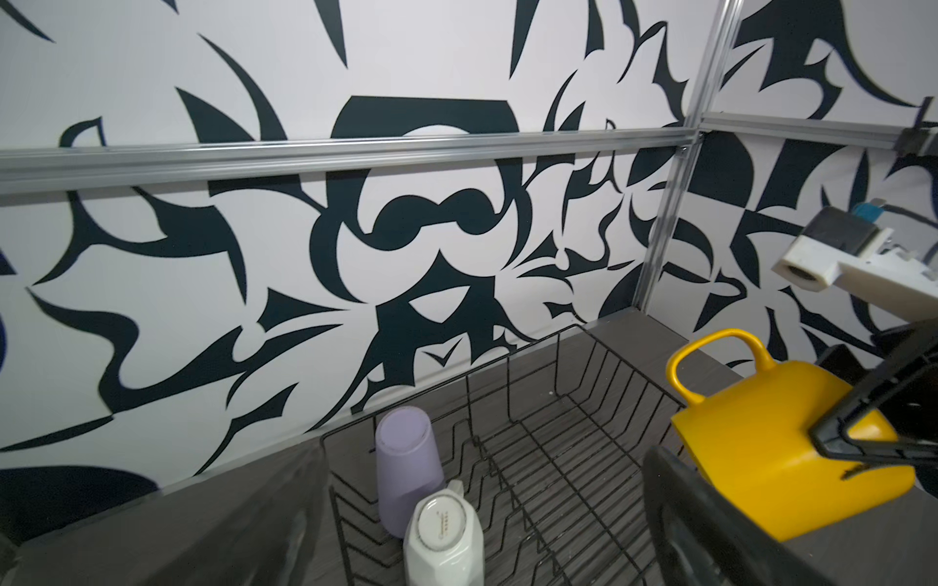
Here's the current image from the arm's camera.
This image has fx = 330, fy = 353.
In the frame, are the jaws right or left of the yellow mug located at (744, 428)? left
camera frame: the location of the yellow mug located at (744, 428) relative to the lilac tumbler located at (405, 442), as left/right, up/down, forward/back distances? right: 0.242 metres, up: 0.073 metres, back: 0.142 metres
